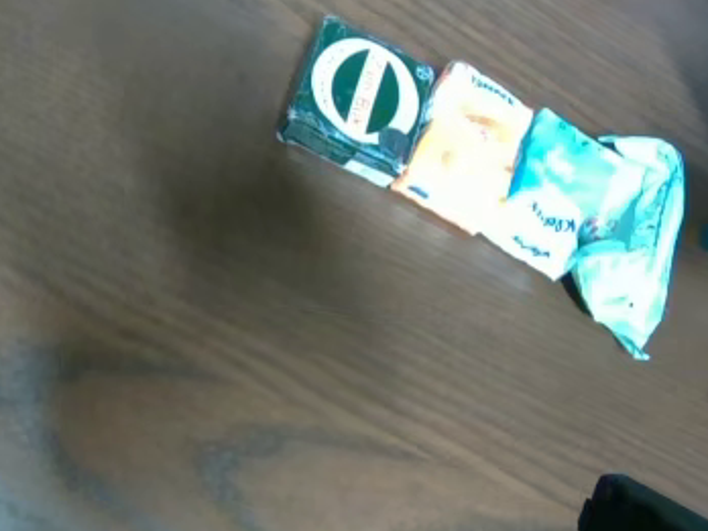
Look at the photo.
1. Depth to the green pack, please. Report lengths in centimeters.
roughly 31.0 cm
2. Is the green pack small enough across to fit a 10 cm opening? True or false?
true
